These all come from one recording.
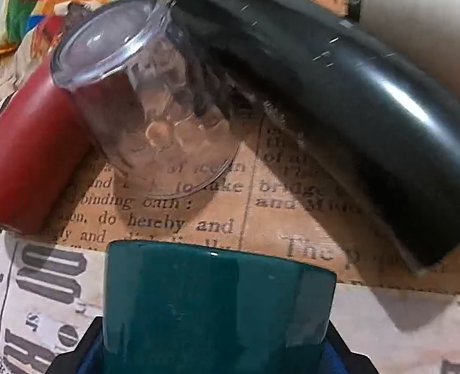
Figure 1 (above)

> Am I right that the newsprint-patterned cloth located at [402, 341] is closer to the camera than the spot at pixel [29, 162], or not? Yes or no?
yes
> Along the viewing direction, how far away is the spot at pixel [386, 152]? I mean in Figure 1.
3.7 in
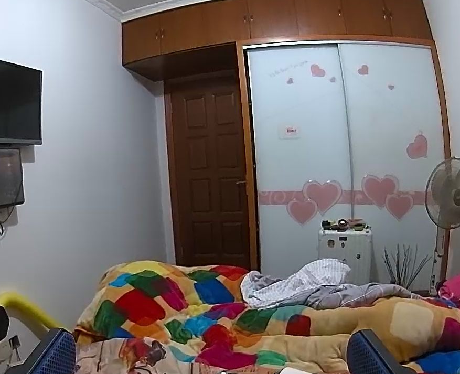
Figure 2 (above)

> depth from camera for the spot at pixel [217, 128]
123.4 in
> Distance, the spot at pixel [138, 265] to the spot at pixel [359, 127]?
71.3 in
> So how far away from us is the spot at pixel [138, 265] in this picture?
52.0 in
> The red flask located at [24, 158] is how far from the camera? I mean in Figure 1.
5.8 in
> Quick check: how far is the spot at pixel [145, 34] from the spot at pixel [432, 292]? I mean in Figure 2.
120.6 in
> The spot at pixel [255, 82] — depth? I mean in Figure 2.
95.6 in
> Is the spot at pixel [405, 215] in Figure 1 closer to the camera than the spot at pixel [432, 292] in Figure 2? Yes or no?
yes
